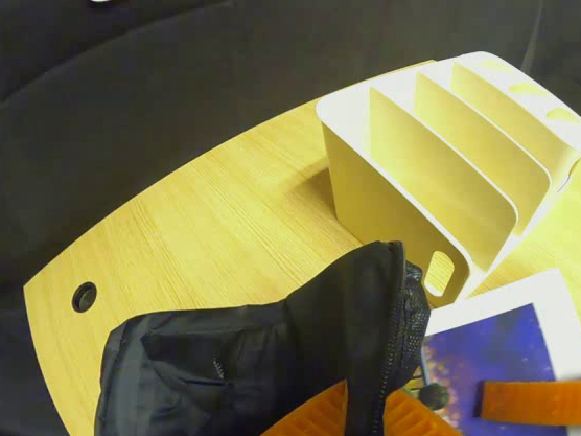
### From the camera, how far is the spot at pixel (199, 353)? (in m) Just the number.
0.316

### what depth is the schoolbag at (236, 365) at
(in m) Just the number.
0.298

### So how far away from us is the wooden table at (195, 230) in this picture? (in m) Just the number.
0.510

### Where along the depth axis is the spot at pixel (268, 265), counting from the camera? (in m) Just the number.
0.441

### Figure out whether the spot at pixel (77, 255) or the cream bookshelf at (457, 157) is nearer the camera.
cream bookshelf at (457, 157)

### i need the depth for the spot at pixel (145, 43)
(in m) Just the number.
0.379

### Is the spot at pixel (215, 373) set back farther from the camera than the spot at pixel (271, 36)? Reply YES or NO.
NO.

